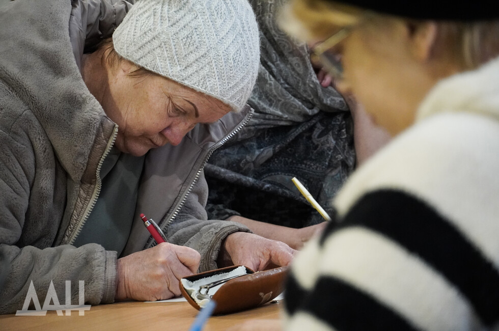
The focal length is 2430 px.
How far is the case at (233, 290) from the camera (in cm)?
357.0
